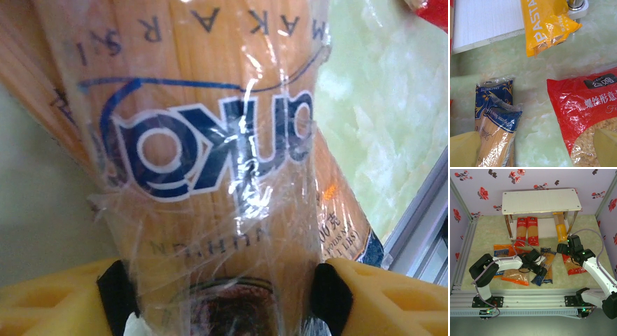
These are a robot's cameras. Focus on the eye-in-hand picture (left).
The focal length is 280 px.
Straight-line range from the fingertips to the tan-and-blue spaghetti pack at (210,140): 2 inches.
